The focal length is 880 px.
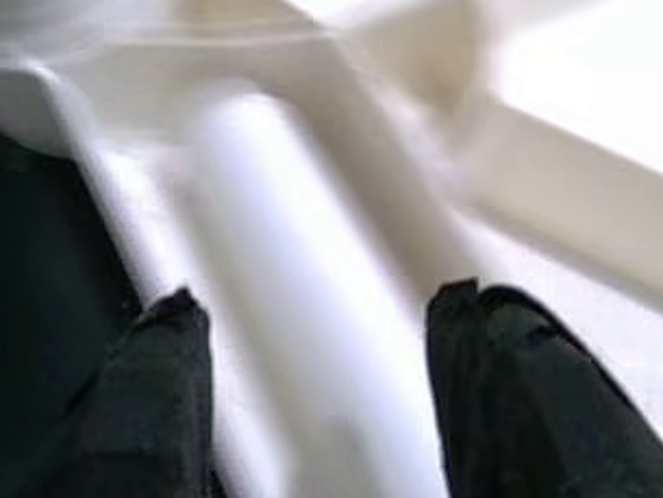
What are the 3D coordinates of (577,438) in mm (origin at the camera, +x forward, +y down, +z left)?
(74, 15, -20)

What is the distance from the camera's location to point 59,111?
0.191 m

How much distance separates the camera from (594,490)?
6.9cm

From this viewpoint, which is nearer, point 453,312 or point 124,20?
point 453,312

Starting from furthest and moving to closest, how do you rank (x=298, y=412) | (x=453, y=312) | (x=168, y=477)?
(x=298, y=412), (x=453, y=312), (x=168, y=477)

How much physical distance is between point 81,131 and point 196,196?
0.111ft

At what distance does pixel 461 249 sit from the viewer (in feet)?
0.557

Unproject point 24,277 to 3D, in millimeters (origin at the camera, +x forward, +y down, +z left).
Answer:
(181, 6, 66)

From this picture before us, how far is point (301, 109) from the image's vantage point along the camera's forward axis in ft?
0.622

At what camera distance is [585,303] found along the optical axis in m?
0.190

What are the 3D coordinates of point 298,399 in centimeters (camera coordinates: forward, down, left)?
(15.3, 2.6, 0.6)

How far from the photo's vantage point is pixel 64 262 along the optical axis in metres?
0.183

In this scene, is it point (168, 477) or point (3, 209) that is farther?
point (3, 209)

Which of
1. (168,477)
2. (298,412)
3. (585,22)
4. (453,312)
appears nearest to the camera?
(168,477)

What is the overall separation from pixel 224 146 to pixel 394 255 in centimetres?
4.3

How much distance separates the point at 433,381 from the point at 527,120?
0.347ft

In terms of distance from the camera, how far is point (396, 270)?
16.7 cm

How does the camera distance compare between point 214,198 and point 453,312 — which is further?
point 214,198

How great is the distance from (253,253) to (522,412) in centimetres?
9.7

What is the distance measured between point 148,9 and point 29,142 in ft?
0.136

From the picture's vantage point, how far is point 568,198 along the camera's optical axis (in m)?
0.194

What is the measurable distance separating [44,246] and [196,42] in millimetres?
56

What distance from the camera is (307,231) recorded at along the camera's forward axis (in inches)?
6.66
